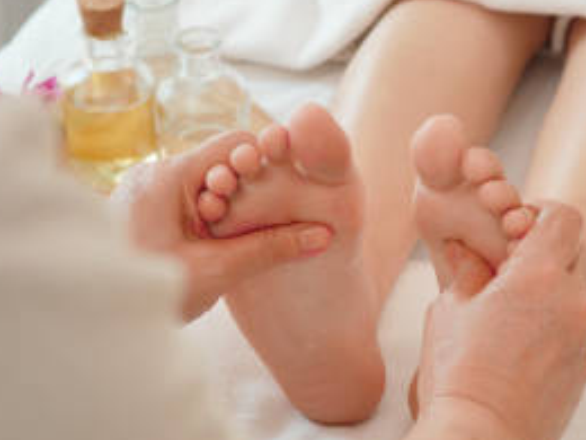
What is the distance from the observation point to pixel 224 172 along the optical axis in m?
1.04

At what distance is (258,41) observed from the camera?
4.88 ft

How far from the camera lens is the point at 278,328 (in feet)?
3.47

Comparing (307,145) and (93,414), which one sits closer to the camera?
(93,414)

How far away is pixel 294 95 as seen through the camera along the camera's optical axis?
146 centimetres

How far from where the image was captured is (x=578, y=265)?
1034 millimetres

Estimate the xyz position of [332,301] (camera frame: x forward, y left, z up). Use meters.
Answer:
(1.05, -0.03, -0.06)

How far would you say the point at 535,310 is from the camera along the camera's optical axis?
931mm

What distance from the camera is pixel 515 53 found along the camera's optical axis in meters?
1.40

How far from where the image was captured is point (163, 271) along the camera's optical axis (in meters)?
0.47

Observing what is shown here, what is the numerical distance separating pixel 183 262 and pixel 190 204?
0.15 feet

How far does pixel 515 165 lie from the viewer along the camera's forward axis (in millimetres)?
1371

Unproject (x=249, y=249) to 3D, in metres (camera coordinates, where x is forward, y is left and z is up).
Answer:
(1.02, 0.03, -0.02)

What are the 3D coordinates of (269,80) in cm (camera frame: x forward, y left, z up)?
(149, 2, 14)

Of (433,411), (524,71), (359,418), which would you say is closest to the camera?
(433,411)

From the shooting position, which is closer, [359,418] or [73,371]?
[73,371]

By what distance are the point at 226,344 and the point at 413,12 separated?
0.38 meters

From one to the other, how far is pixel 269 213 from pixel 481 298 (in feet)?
0.54

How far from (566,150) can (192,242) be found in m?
0.36

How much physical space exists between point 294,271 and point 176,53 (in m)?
0.41

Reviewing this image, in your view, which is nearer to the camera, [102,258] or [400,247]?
[102,258]

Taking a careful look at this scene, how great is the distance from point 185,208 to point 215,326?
0.51 ft

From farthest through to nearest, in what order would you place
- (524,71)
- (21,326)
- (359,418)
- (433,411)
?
1. (524,71)
2. (359,418)
3. (433,411)
4. (21,326)
